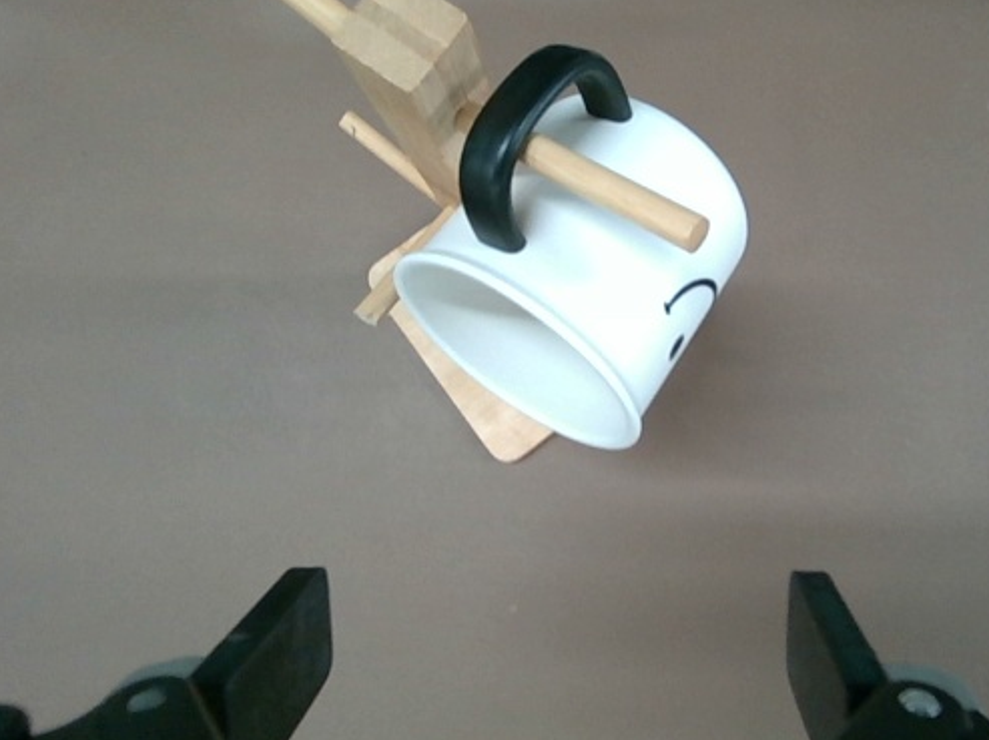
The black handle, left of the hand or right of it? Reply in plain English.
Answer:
left
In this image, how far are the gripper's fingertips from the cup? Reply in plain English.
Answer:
approx 8.3 centimeters
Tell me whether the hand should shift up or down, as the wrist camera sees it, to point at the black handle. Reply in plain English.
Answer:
Go up to aim at the black handle.
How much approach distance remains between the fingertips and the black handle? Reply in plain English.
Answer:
About 5.2 centimeters, forward only.
